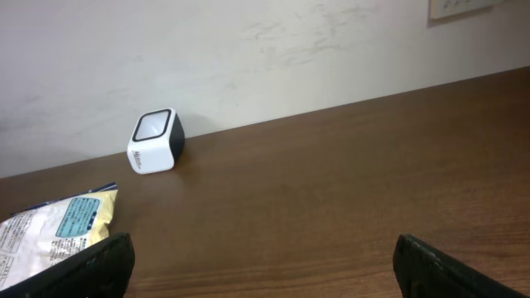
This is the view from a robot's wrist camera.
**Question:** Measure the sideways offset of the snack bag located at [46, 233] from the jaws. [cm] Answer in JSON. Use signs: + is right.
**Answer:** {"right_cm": -26.5}

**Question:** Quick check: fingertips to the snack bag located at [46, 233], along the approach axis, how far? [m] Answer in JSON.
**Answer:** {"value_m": 0.179}

